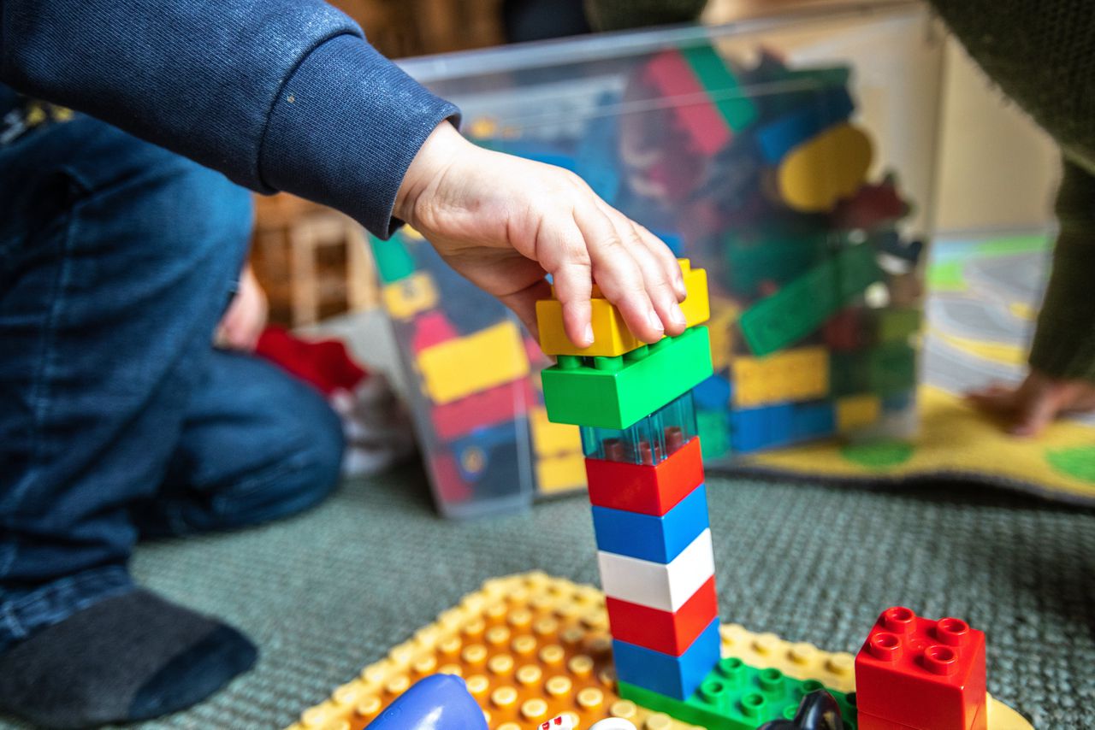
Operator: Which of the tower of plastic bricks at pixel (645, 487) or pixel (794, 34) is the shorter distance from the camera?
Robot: The tower of plastic bricks at pixel (645, 487)
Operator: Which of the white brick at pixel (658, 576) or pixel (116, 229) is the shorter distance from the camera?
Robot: The white brick at pixel (658, 576)
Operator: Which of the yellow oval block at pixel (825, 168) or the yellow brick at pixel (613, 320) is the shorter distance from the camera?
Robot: The yellow brick
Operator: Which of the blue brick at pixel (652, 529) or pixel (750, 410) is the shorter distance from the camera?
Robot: The blue brick at pixel (652, 529)
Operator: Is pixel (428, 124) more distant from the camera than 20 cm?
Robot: Yes
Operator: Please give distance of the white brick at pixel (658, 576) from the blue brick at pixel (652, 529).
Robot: About 0.7 in
